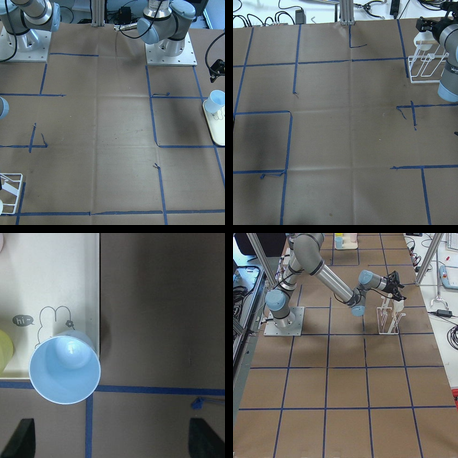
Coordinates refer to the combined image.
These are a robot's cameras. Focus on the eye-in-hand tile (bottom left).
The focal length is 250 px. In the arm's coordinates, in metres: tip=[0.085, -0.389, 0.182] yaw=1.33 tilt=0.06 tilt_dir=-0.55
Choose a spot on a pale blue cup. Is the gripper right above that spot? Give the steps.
Pale blue cup: pixel (64, 369)
Spot straight below the gripper: (107, 351)
Error right in the image ≈ -0.058 m
Error up in the image ≈ -0.021 m
Image right, in the arm's axes = (cos(yaw), sin(yaw)) = (cos(1.33), sin(1.33)) = (0.238, 0.971)
Image up, in the arm's axes = (-sin(yaw), cos(yaw)) = (-0.971, 0.238)
Move = error right · image right + error up · image up = -0.058 · (0.238, 0.971) + (-0.021) · (-0.971, 0.238) = (0.007, -0.061) m
New position = tip + move = (0.085, -0.389) + (0.007, -0.061) = (0.092, -0.450) m
Distance to move = √(0.007² + (-0.061)²) = 0.061 m
Lined up (within 0.02 m)? 0.061 ≥ 0.02, so no
